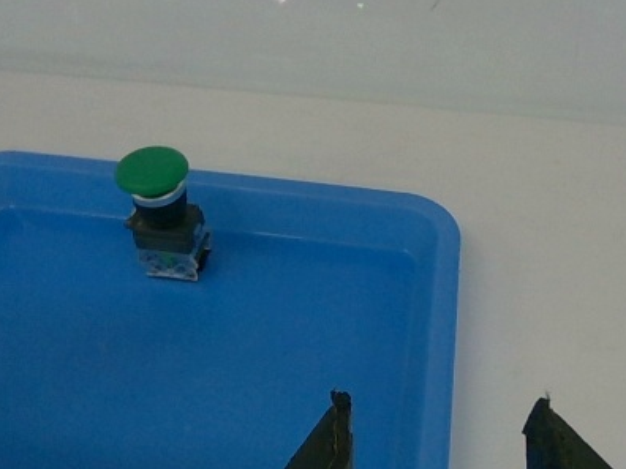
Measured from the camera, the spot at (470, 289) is 15 inches away.
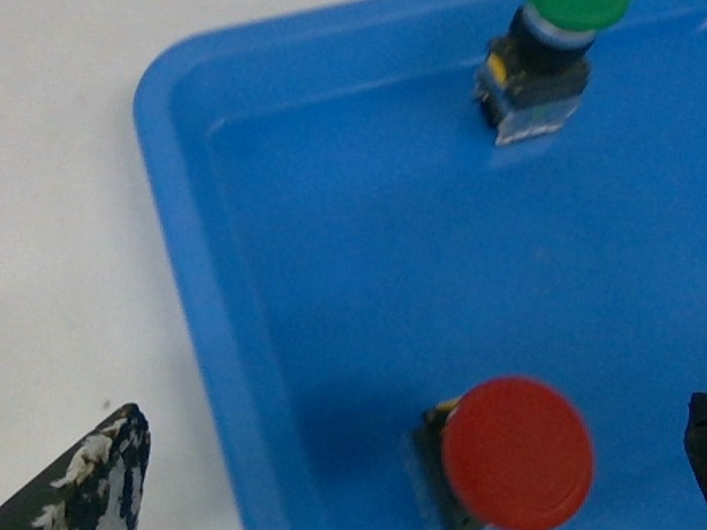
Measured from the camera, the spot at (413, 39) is 11 inches away.
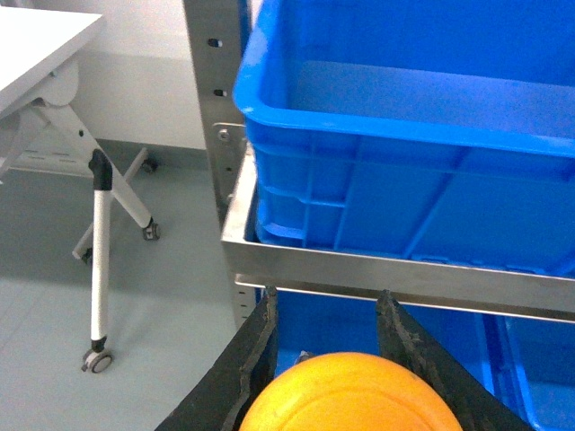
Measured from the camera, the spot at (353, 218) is 12 inches away.
